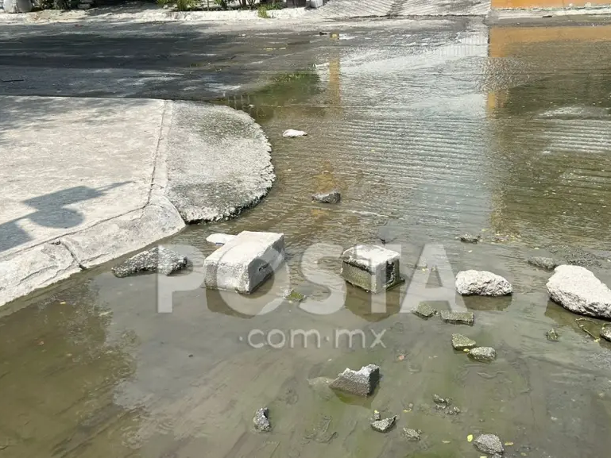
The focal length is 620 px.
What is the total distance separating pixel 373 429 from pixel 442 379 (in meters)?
0.52

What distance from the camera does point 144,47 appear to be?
51.2 ft

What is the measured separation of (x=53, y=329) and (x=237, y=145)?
341 centimetres

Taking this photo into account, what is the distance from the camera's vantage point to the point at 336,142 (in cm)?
716

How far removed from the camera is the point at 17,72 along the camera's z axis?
12271 mm

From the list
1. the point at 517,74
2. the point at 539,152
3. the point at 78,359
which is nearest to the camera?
the point at 78,359

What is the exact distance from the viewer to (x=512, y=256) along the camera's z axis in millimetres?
4391

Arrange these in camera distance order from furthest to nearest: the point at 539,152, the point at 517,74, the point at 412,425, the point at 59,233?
the point at 517,74
the point at 539,152
the point at 59,233
the point at 412,425

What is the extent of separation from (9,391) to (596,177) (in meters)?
5.06

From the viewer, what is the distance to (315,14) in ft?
63.1

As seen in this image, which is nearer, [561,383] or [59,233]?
[561,383]

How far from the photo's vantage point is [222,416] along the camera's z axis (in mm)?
3065

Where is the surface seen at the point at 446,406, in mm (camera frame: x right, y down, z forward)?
(701, 881, 3044)

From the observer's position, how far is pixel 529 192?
5.44 m

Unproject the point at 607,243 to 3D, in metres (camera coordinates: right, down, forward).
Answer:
(2.22, 0.10, 4.50)

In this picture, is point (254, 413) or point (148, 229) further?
point (148, 229)

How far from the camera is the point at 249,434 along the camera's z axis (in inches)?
116

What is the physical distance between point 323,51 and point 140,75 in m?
4.03

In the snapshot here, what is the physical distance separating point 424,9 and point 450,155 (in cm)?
1384

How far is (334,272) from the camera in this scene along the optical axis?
4361 millimetres

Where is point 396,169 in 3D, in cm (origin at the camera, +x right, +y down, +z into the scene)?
(92, -60, 617)

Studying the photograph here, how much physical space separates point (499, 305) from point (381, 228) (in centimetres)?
135
